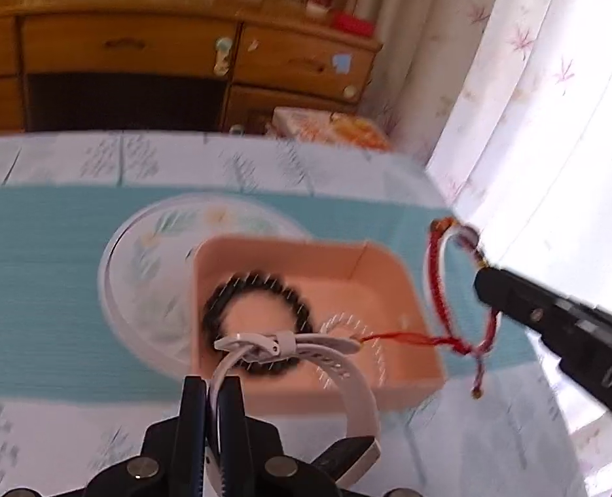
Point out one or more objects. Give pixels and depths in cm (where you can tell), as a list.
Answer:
- tray [355,270]: 36.1 cm
- watch [307,377]

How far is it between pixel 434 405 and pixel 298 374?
0.401ft

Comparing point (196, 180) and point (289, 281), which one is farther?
point (196, 180)

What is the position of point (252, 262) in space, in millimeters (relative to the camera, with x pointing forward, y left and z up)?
(322, 42, -11)

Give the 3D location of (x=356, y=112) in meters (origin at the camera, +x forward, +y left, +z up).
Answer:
(1.033, -0.145, 0.359)

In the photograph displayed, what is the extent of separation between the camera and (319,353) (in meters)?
0.14

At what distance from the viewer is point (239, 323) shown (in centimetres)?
30.0

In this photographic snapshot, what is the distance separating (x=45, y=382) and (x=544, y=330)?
286 millimetres

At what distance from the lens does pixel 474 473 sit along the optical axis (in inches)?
10.66

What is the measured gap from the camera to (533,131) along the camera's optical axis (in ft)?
1.76

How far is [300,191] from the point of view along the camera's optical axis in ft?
1.47

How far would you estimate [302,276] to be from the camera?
349 millimetres

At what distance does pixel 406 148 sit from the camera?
3.035 feet

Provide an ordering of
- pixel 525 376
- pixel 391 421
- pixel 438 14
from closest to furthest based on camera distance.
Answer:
pixel 391 421 → pixel 525 376 → pixel 438 14

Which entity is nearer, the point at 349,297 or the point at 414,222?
the point at 349,297

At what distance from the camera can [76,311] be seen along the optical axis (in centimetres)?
26.2

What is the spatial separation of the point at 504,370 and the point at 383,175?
0.29 metres

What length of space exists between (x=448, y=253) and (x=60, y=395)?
416mm
